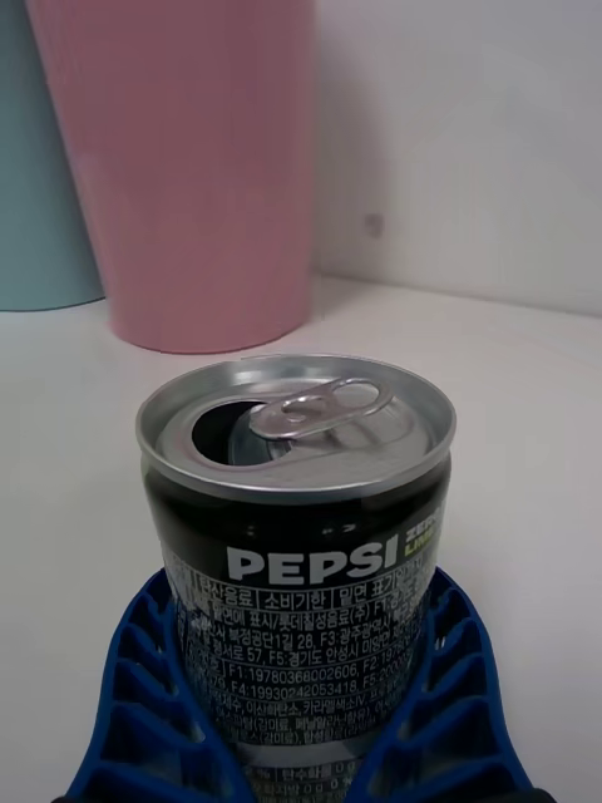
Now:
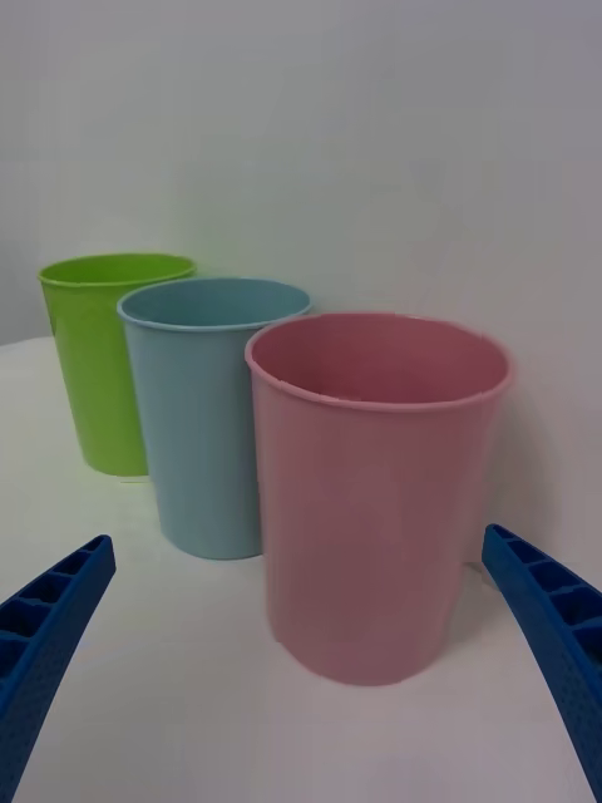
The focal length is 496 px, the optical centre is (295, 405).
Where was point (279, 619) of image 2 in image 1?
[124, 312]
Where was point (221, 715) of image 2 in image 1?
[72, 397]
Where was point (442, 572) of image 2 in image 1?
[283, 187]
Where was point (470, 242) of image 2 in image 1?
out of view
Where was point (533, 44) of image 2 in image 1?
out of view
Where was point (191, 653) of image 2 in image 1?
[27, 368]
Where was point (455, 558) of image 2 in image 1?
[295, 176]
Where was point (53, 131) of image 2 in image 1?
out of view
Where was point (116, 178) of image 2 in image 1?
out of view
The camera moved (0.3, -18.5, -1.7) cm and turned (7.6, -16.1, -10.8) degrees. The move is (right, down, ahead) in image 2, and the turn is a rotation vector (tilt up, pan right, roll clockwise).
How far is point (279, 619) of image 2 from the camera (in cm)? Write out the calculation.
Match in image 1: (124, 312)
Lens distortion: small
With the camera's turn undone = (124, 312) rotated by (-7.6, 16.1, 10.8) degrees = (284, 366)
Disparity in y = 366 - 619 = -253 px
Pixels from centre = 366 - 405 = -39 px
Depth = (focal length * move down - pixels from centre * move ahead) / disparity = (496 * (-18.5) - (-39) * (-1.7)) / (-253) = (-9176 - 66.3) / (-253) = -9242.3 / (-253) = 36.5 cm
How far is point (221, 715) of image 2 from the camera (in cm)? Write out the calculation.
Match in image 1: (72, 397)
Lens distortion: small
With the camera's turn undone = (72, 397) rotated by (-7.6, 16.1, 10.8) degrees = (222, 435)
Disparity in y = 435 - 715 = -280 px
Pixels from centre = 435 - 405 = 30 px
Depth = (focal length * move down - pixels from centre * move ahead) / disparity = (496 * (-18.5) - 30 * (-1.7)) / (-280) = (-9176 - (-51)) / (-280) = -9125 / (-280) = 32.6 cm
